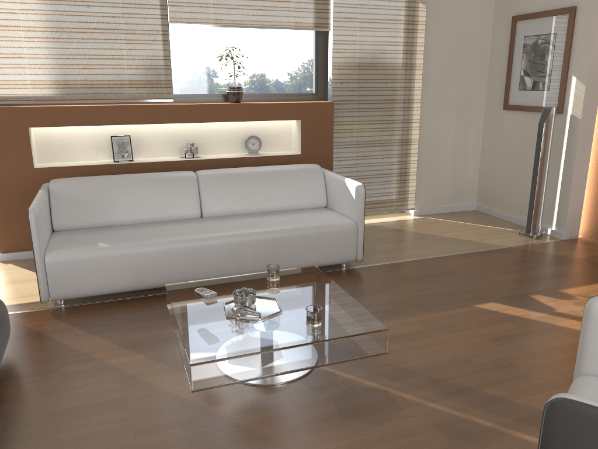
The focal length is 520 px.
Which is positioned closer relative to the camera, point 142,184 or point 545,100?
point 142,184

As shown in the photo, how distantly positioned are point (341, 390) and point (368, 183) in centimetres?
311

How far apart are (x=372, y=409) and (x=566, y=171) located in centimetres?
337

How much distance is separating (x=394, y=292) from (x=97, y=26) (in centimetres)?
305

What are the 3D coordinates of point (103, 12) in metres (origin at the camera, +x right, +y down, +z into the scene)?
(-1.53, -1.65, 4.05)

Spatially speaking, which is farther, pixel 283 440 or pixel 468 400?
pixel 468 400

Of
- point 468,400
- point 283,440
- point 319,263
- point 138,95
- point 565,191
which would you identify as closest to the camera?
point 283,440

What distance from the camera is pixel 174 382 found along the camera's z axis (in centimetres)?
248

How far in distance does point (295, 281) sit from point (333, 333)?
649 mm

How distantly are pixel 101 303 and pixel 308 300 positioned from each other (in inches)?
59.5

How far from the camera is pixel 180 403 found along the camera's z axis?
231 centimetres

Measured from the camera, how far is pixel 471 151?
5.60m

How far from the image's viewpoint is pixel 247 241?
3.57 m

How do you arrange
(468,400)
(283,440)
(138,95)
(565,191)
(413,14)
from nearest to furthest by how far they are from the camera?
(283,440)
(468,400)
(138,95)
(565,191)
(413,14)

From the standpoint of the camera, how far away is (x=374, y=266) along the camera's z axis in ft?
13.2

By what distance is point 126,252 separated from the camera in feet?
10.8

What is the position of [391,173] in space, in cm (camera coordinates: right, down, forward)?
(95, -52, 530)

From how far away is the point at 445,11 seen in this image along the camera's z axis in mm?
5076

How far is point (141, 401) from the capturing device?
7.64 feet

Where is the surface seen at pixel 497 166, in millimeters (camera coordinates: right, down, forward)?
(2081, -602, 5419)

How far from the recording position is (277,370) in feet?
7.25

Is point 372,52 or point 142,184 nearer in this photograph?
point 142,184

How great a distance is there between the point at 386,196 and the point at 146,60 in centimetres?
263
